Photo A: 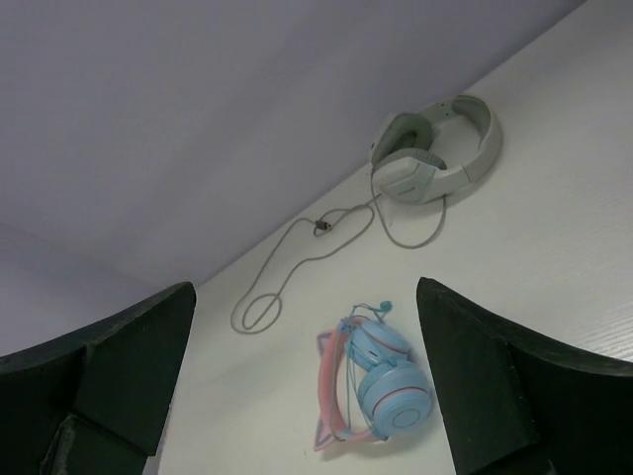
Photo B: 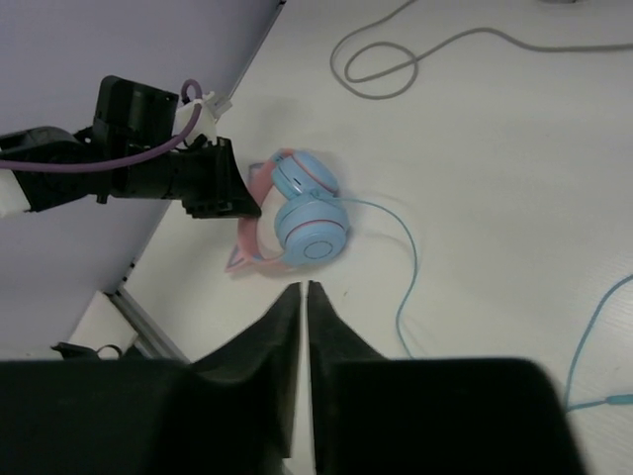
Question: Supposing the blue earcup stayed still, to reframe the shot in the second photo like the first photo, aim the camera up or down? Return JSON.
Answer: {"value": "up"}

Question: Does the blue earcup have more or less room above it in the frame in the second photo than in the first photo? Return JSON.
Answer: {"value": "less"}

